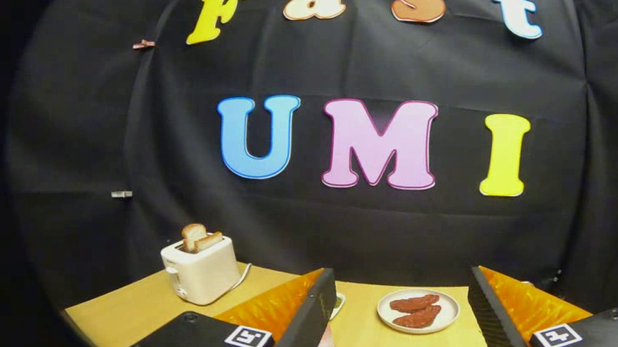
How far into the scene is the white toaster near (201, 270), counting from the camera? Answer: 633 mm
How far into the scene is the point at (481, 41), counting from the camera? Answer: 664 mm
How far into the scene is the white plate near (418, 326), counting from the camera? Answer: 479 mm
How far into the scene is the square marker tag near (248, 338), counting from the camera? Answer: 79 mm
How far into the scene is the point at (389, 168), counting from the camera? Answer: 794 mm
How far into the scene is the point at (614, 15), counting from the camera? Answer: 316 mm
